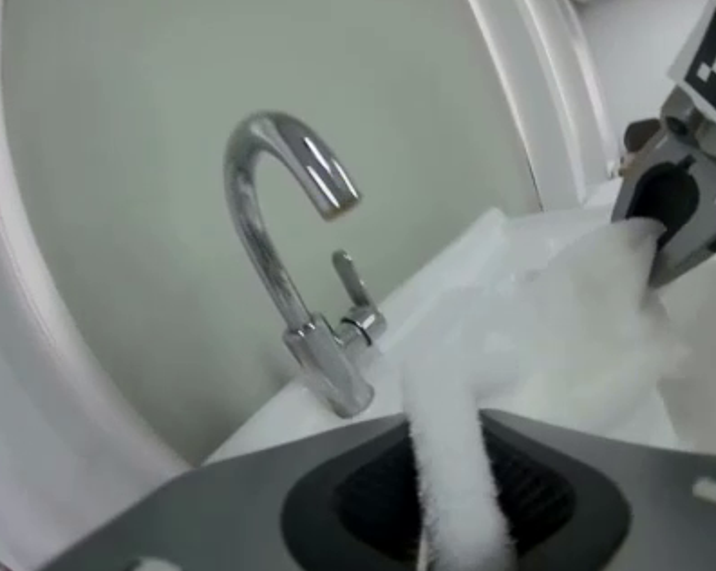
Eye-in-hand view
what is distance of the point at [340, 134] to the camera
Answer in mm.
517 mm
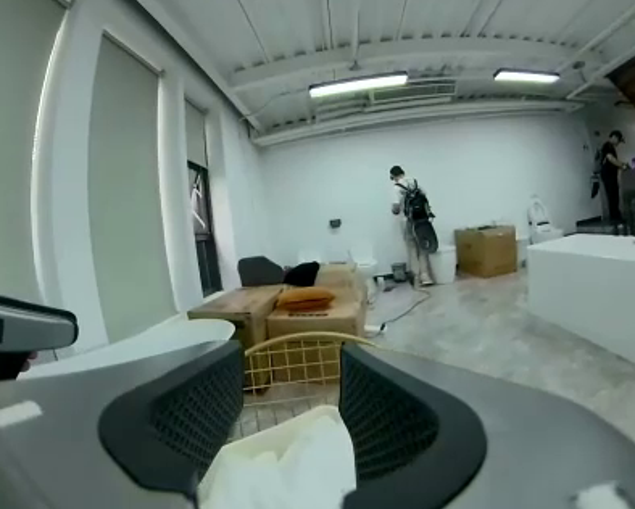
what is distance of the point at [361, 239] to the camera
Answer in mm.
3677 mm
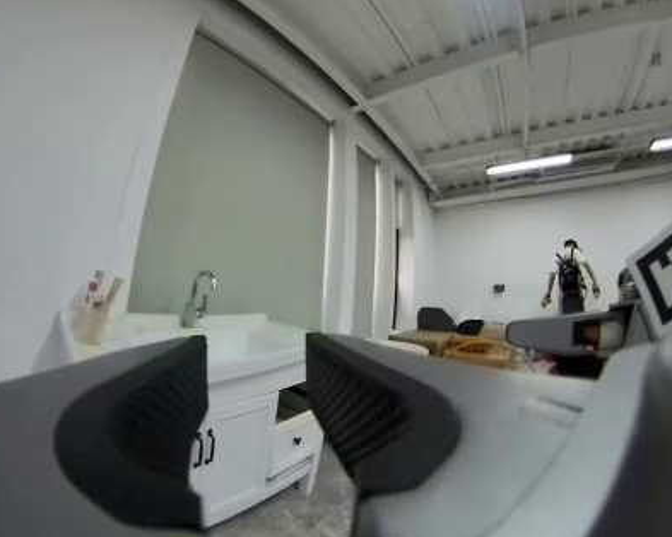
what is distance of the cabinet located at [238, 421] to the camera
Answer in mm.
722 mm
